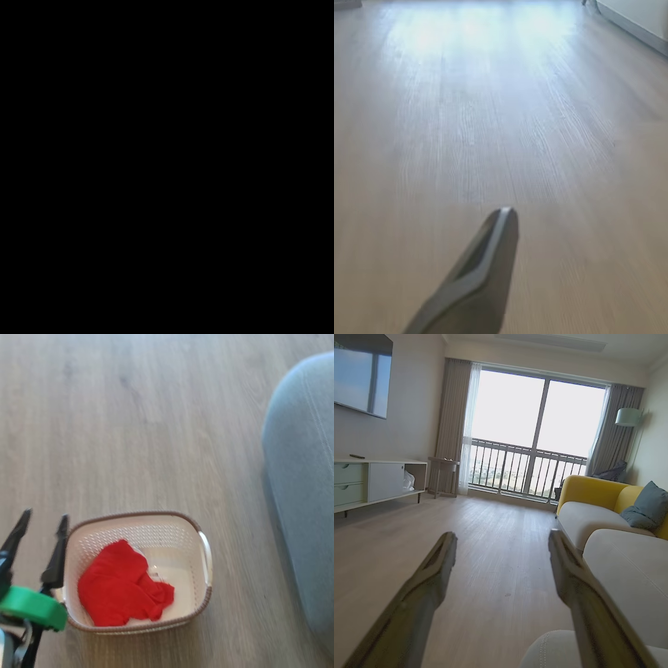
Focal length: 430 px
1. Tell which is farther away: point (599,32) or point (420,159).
point (599,32)
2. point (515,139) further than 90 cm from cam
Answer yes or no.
yes
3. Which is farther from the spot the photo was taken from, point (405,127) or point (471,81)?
point (471,81)
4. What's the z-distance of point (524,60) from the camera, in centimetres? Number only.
188
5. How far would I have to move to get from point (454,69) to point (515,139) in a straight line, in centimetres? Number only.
68
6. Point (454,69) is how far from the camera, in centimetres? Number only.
180
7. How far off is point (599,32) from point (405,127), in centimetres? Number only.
132
